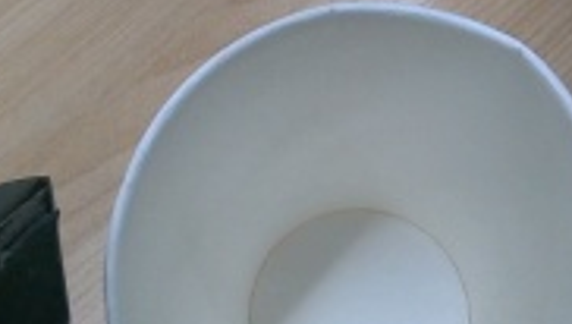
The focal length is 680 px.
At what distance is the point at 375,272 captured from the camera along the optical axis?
170 mm

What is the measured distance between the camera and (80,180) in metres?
0.186

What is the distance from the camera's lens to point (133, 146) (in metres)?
0.188

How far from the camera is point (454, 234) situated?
156mm

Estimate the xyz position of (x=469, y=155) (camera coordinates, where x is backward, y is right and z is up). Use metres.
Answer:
(-0.126, 0.034, 0.001)

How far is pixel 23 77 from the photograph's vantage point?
199 mm

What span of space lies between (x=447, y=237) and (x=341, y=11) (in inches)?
3.00

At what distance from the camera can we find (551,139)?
10.1 cm

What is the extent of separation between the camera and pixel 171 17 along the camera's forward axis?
0.659ft

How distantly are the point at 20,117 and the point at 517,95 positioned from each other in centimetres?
14.2

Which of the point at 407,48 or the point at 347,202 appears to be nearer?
the point at 407,48

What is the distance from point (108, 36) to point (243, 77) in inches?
4.08

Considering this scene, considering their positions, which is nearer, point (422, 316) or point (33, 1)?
point (422, 316)

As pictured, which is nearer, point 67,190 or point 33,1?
point 67,190

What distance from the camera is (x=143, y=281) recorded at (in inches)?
4.06

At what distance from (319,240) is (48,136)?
0.080m

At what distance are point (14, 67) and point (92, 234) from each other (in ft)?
0.184

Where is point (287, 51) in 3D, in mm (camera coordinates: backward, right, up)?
(-110, 0, 17)

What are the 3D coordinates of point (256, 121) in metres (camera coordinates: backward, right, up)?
(-0.121, -0.005, 0.007)

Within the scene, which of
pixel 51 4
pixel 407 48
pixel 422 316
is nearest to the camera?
pixel 407 48

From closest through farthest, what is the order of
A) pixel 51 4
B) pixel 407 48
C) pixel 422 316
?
pixel 407 48 → pixel 422 316 → pixel 51 4

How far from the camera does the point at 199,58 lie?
0.641 feet

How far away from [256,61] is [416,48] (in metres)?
0.025
